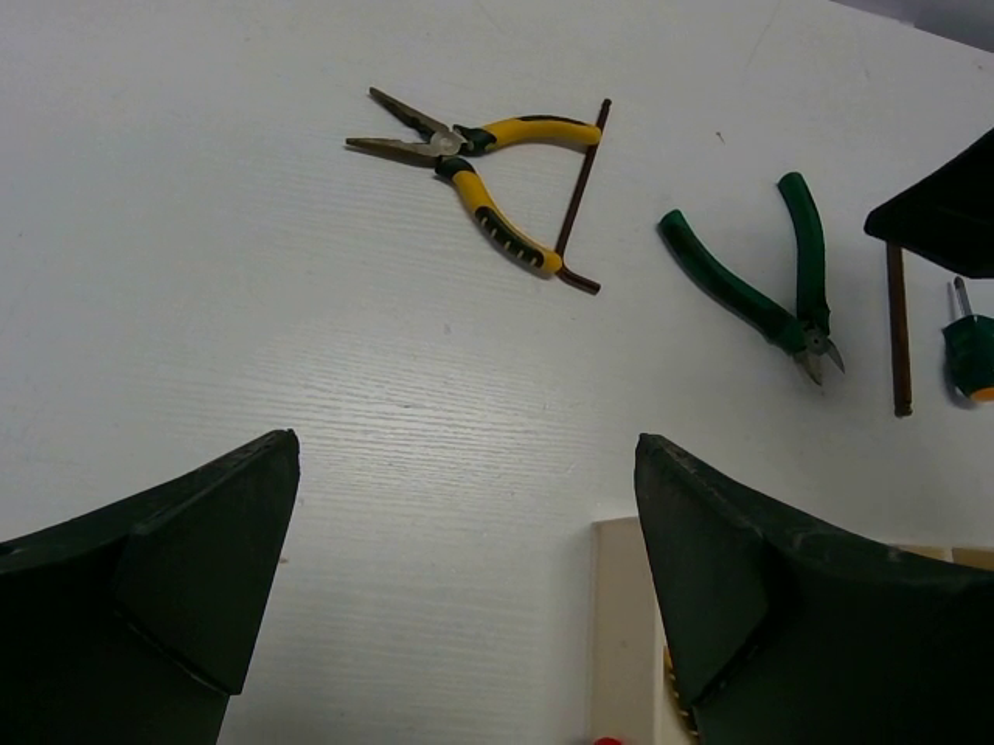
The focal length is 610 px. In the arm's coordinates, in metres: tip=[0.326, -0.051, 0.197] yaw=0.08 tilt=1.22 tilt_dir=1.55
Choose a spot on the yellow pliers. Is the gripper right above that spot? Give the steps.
Yellow pliers: at (446, 143)
Spot straight below the gripper: (383, 517)
Gap right in the image ≈ 0.023 m
Gap up in the image ≈ 0.227 m
Image right, in the arm's axes = (cos(yaw), sin(yaw)) = (cos(0.08), sin(0.08)) = (0.997, 0.080)
Image up, in the arm's axes = (-sin(yaw), cos(yaw)) = (-0.080, 0.997)
Move = gap right × image right + gap up × image up = 0.023 × (0.997, 0.080) + 0.227 × (-0.080, 0.997) = (0.005, 0.228) m
New position = tip + move = (0.326, -0.051) + (0.005, 0.228) = (0.331, 0.177) m
Length of the move = √(0.005² + 0.228²) = 0.228 m
Lined up (within 0.02 m)? 0.228 ≥ 0.02, so no
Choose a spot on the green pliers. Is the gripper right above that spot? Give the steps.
Green pliers: at (802, 334)
Spot straight below the gripper: (383, 517)
Gap right in the image ≈ 0.262 m
Gap up in the image ≈ 0.123 m
Image right, in the arm's axes = (cos(yaw), sin(yaw)) = (cos(0.08), sin(0.08)) = (0.997, 0.080)
Image up, in the arm's axes = (-sin(yaw), cos(yaw)) = (-0.080, 0.997)
Move = gap right × image right + gap up × image up = 0.262 × (0.997, 0.080) + 0.123 × (-0.080, 0.997) = (0.251, 0.144) m
New position = tip + move = (0.326, -0.051) + (0.251, 0.144) = (0.577, 0.093) m
Length of the move = √(0.251² + 0.144²) = 0.289 m
Lined up (within 0.02 m)? 0.289 ≥ 0.02, so no
